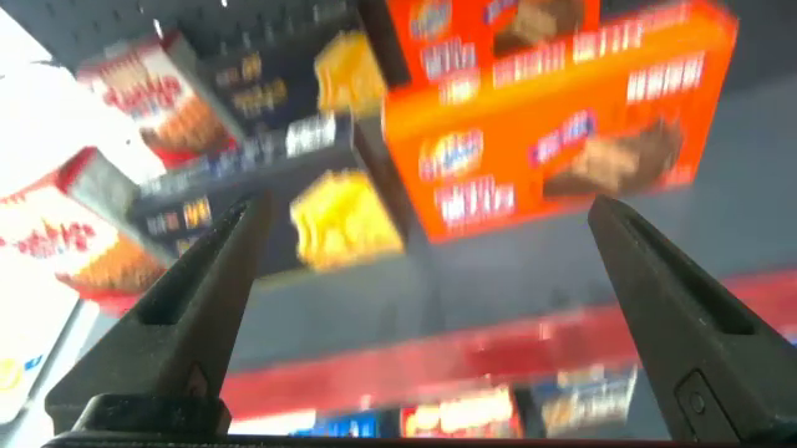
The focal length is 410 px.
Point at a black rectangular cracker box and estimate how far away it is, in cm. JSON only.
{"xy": [294, 76], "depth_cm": 39.2}
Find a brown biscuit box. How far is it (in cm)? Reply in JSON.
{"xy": [65, 228], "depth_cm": 26.5}
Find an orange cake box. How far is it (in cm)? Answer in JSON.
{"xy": [577, 123], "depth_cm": 22.3}
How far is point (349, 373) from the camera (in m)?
0.269
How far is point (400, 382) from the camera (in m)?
0.269
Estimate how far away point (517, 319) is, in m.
0.243
